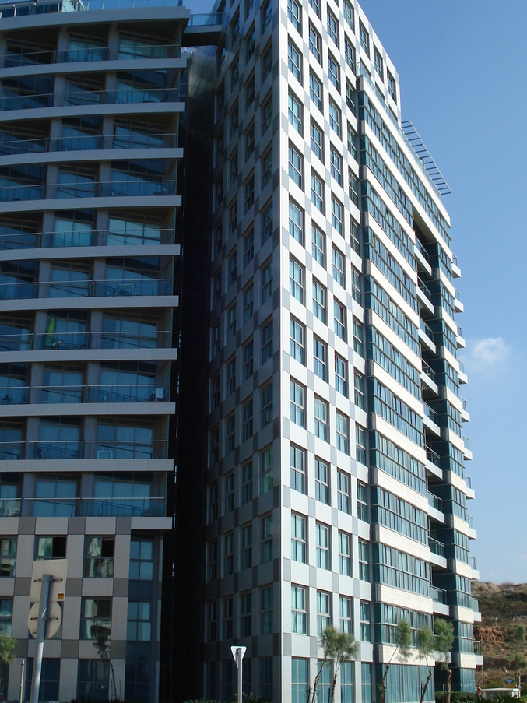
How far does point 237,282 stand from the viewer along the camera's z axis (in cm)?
5772

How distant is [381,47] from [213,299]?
2992cm

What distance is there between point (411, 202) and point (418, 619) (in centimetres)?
3409

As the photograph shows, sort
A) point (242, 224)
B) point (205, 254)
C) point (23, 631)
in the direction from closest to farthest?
point (23, 631)
point (242, 224)
point (205, 254)

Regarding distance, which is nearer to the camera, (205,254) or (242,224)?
(242,224)

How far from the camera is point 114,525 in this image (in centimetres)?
5156

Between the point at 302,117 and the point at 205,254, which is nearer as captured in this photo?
the point at 302,117

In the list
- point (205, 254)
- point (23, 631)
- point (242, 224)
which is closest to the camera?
point (23, 631)

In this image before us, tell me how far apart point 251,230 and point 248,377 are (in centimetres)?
993

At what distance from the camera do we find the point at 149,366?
57346 mm

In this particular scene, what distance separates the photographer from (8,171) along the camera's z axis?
61.8 meters

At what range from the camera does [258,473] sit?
49.8 m

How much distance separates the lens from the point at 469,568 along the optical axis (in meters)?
80.1

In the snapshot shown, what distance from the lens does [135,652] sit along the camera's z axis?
51.2 metres

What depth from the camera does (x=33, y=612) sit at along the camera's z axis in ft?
44.3

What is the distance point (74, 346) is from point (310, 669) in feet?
80.4

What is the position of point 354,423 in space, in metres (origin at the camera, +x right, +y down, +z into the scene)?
(5.85, 4.59, 56.74)

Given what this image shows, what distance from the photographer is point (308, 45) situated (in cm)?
5846

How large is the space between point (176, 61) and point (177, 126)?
451cm

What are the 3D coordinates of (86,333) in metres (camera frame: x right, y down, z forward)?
(-11.44, -1.16, 56.26)

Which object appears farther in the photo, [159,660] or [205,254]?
[205,254]

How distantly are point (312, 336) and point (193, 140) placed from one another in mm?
28504

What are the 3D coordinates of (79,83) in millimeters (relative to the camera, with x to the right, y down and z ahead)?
(-13575, -19794, 63875)
